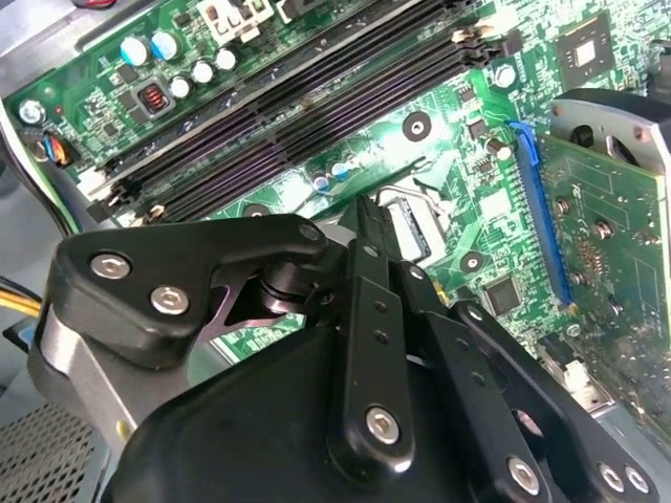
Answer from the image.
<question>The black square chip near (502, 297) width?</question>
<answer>16 mm</answer>
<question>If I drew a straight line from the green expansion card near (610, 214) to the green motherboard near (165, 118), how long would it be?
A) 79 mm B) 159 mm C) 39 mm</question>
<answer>B) 159 mm</answer>
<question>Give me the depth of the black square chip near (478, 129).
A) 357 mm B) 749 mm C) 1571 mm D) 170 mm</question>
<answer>D) 170 mm</answer>
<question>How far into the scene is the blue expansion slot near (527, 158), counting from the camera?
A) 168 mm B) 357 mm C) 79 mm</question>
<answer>A) 168 mm</answer>
